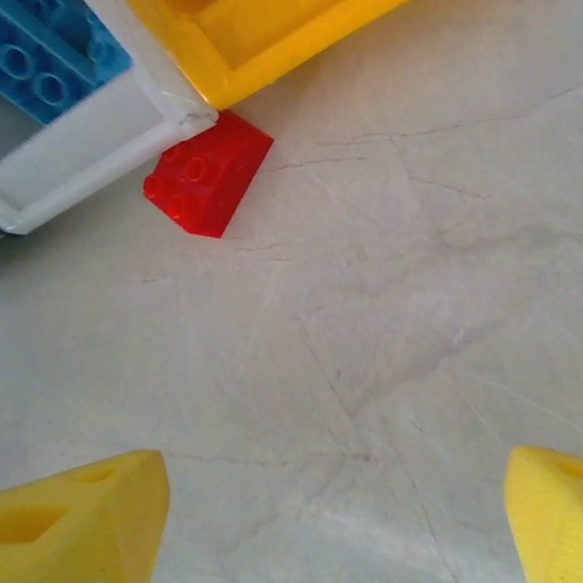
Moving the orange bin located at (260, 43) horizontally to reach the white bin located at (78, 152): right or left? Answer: left
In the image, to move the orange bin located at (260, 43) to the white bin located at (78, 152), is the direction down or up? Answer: down
